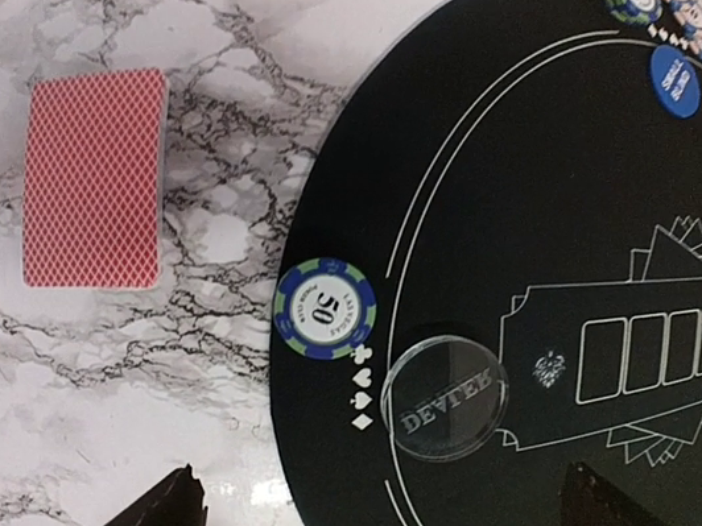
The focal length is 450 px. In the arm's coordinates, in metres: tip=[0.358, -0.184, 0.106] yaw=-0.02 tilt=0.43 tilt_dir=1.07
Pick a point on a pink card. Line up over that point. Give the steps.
Pink card: pixel (94, 154)
Going straight down, the gripper lands at: (334, 376)
Error right in the picture ~ -0.098 m
Error up in the picture ~ 0.097 m
Picture right, in the arm's axes = (cos(yaw), sin(yaw)) = (cos(-0.02), sin(-0.02)) = (1.000, -0.020)
Picture up, in the arm's axes = (-sin(yaw), cos(yaw)) = (0.020, 1.000)
Move = error right * picture right + error up * picture up = -0.098 * (1.000, -0.020) + 0.097 * (0.020, 1.000) = (-0.096, 0.099) m
Goal = tip + move = (0.358, -0.184) + (-0.096, 0.099) = (0.262, -0.085) m
Distance to move = sqrt((-0.096)**2 + 0.099**2) = 0.138 m
Lined up before moving (within 0.02 m)? 0.138 >= 0.02, so no
